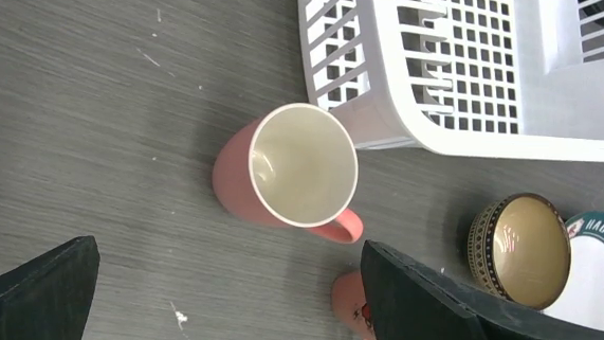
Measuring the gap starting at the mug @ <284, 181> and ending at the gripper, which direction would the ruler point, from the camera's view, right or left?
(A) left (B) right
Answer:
(A)
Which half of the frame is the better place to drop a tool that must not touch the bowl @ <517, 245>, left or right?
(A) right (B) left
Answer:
(B)
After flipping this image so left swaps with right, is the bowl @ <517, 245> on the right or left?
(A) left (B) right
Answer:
(A)
